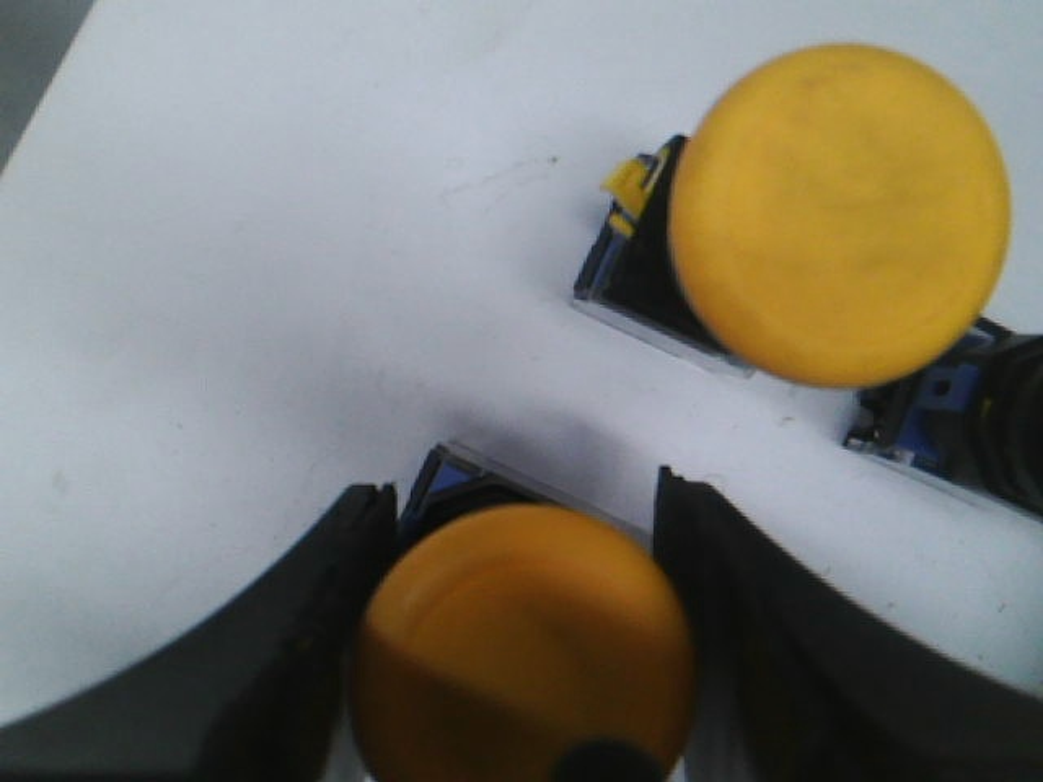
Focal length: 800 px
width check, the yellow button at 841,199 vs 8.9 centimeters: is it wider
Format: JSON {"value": false}
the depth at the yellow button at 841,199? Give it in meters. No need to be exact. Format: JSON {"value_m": 0.09}
